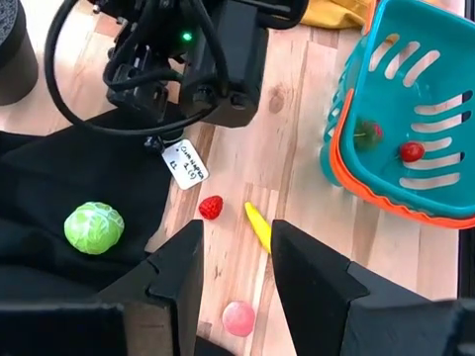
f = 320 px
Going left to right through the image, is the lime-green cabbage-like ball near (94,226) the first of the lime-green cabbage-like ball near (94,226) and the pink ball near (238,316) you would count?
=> yes
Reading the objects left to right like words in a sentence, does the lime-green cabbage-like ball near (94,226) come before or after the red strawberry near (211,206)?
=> before
